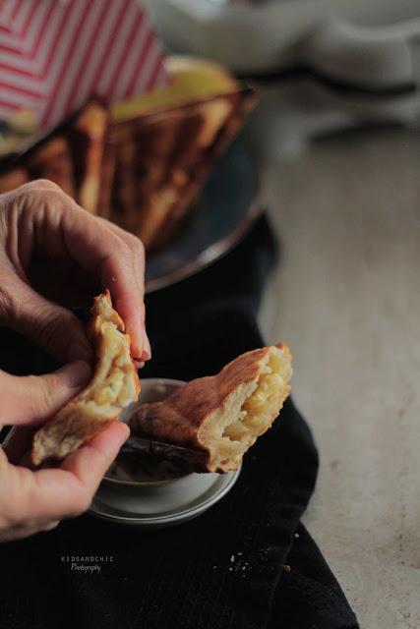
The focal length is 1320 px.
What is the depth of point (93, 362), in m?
0.601
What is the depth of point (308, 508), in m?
0.687
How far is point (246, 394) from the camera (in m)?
0.627
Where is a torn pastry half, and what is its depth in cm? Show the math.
Pixel: (96, 393)
Endpoints: (59, 458), (122, 322)
Apparent span = sqrt((122 - 59)**2 + (458 - 322)**2) = 150 px
Physical span ~ 6.7 cm
Distance = focal length * physical span / apparent span = 1320 * 6.7 / 150 = 59.0 cm
